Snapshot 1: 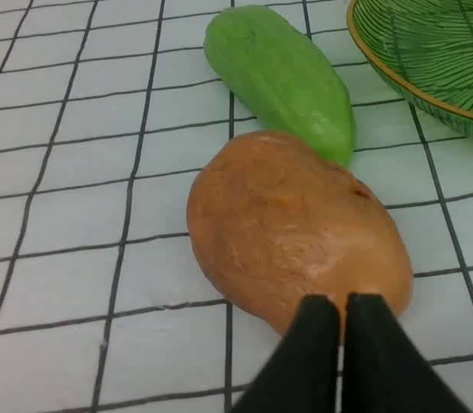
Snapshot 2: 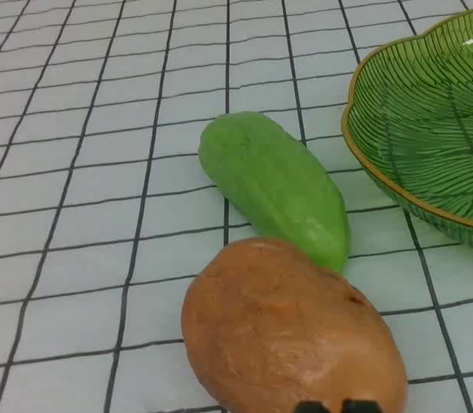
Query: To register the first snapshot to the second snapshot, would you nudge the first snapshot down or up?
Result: down
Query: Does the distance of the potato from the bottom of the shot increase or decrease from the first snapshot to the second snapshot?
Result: decrease
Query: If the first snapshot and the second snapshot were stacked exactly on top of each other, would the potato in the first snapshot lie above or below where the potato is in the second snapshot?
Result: above
